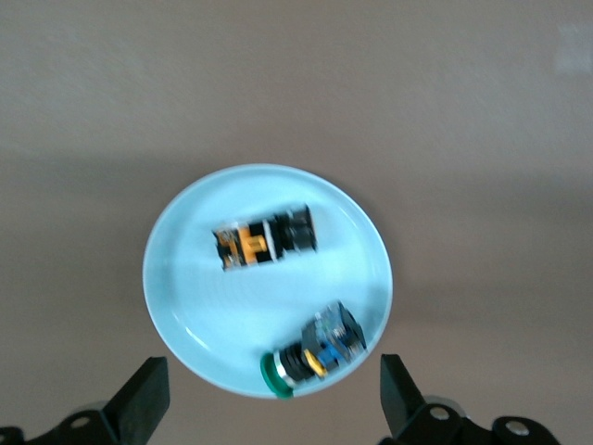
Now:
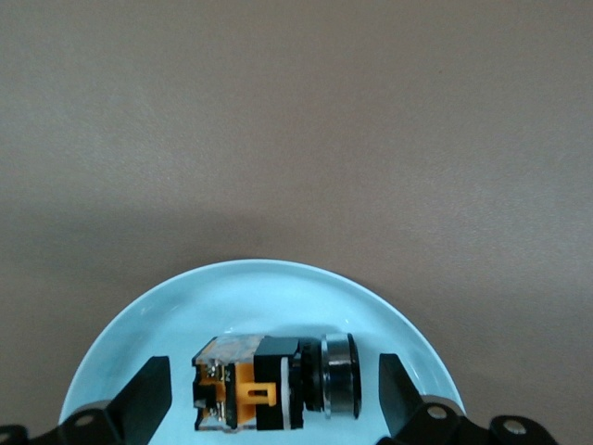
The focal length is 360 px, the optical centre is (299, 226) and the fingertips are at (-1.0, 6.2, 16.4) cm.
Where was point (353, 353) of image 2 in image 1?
[307, 215]
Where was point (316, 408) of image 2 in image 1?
[290, 248]
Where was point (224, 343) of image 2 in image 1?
[230, 221]
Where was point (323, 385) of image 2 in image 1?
[292, 235]
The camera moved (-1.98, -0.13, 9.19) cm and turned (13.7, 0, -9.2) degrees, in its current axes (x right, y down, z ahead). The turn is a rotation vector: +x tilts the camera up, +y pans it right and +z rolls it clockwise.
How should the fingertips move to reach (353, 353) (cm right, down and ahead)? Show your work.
Same point in image 1: (307, 215)
Lens distortion: small
Corrected for the turn = (307, 215) rotated by (-13.7, 0, 9.2) degrees = (302, 303)
Disparity in x = 302 − 353 = -51 px
Pixels from centre = 302 − 299 = 3 px
Depth = (focal length × move right − pixels from centre × move ahead) / disparity = (360 × (-1.98) − 3 × 9.19) / (-51) = (-712.8 − 27.57) / (-51) = -740.37 / (-51) = 14.5 cm
Right of the camera = (x − centre x) × depth / focal length = (353 − 299) × 14.5 / 360 = 2.2 cm
Down from the camera = (y − centre y) × depth / focal length = (353 − 226) × 14.5 / 360 = 5.1 cm
Offset = (right, down, depth) − fingertips = (2.2, 5.1, 14.5) − (-1.0, 6.2, 16.4) = (3.2, -1.1, -1.9) cm
Would the fingertips close on that exact spot? maybe
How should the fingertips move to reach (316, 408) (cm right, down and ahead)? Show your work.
Same point in image 1: (290, 248)
Lens distortion: small
Corrected for the turn = (290, 248) rotated by (-13.7, 0, 9.2) degrees = (279, 335)
Disparity in y = 335 − 408 = -73 px
Pixels from centre = 335 − 226 = 109 px
Depth = (focal length × move down − pixels from centre × move ahead) / disparity = (360 × (-0.13) − 109 × 9.19) / (-73) = (-46.8 − 1001.71) / (-73) = -1048.51 / (-73) = 14.4 cm
Right of the camera = (x − centre x) × depth / focal length = (316 − 299) × 14.4 / 360 = 0.7 cm
Down from the camera = (y − centre y) × depth / focal length = (408 − 226) × 14.4 / 360 = 7.3 cm
Offset = (right, down, depth) − fingertips = (0.7, 7.3, 14.4) − (-1.0, 6.2, 16.4) = (1.7, 1.1, -2.0) cm
Would the fingertips close on that exact spot? yes
